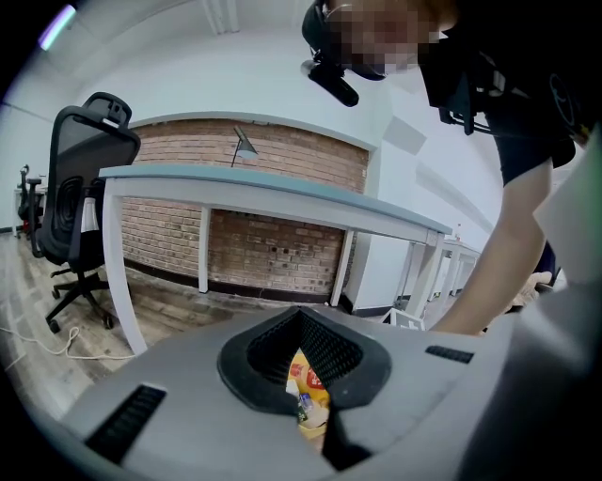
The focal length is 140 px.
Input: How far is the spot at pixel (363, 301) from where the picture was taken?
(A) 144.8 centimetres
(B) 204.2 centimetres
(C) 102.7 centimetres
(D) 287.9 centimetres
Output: C
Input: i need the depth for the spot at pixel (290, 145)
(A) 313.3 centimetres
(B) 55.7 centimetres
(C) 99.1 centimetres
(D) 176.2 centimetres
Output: C
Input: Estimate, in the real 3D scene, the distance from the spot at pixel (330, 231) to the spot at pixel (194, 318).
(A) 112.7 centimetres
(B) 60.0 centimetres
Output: A
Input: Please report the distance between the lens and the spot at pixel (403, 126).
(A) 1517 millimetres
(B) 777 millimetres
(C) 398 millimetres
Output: B
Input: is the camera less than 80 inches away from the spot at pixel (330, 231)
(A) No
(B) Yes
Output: B
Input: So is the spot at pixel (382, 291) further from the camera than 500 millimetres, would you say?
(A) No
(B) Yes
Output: B
